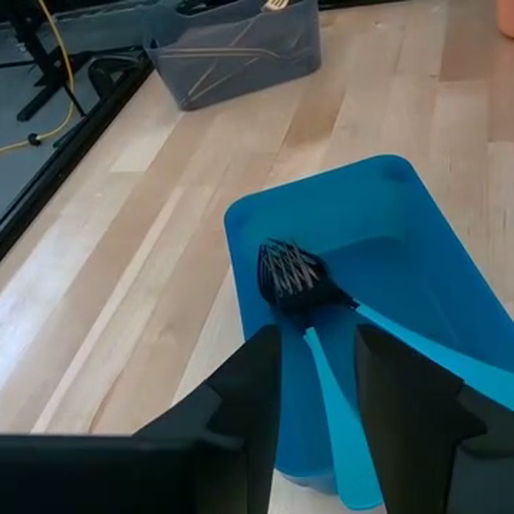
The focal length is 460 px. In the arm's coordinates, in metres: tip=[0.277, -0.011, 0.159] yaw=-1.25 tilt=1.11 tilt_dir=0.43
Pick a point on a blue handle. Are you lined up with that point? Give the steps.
Blue handle: pixel (351, 461)
Spot straight below the gripper: (352, 485)
Offset right in the picture ≈ 0.001 m
Offset up in the picture ≈ 0.009 m
Picture right, in the arm's axes = (cos(yaw), sin(yaw)) = (cos(-1.25), sin(-1.25)) = (0.315, -0.949)
Picture up, in the arm's axes = (-sin(yaw), cos(yaw)) = (0.949, 0.315)
Move = offset right · picture right + offset up · picture up = 0.001 · (0.315, -0.949) + 0.009 · (0.949, 0.315) = (0.009, 0.002) m
Target = tip + move = (0.277, -0.011) + (0.009, 0.002) = (0.286, -0.009) m
Length of the move = √(0.009² + 0.002²) = 0.009 m
Lined up (within 0.02 m)? 0.009 < 0.02, so yes
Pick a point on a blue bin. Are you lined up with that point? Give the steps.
Blue bin: pixel (359, 213)
Spot straight below the gripper: (352, 485)
Offset right in the picture ≈ 0.023 m
Offset up in the picture ≈ 0.194 m
Picture right, in the arm's axes = (cos(yaw), sin(yaw)) = (cos(-1.25), sin(-1.25)) = (0.315, -0.949)
Picture up, in the arm's axes = (-sin(yaw), cos(yaw)) = (0.949, 0.315)
Move = offset right · picture right + offset up · picture up = 0.023 · (0.315, -0.949) + 0.194 · (0.949, 0.315) = (0.191, 0.039) m
Target = tip + move = (0.277, -0.011) + (0.191, 0.039) = (0.468, 0.028) m
Length of the move = √(0.191² + 0.039²) = 0.195 m
Lined up (within 0.02 m)? 0.195 ≥ 0.02, so no
